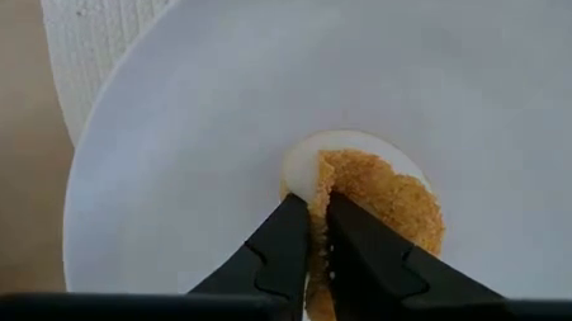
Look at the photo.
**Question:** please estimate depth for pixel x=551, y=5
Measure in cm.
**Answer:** 11.1 cm

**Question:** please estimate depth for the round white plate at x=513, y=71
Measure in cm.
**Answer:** 11.9 cm

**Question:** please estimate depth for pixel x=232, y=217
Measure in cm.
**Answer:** 13.3 cm

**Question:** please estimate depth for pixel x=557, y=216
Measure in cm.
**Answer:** 13.0 cm

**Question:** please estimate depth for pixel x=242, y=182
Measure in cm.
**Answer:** 13.2 cm

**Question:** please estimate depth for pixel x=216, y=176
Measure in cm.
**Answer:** 12.9 cm

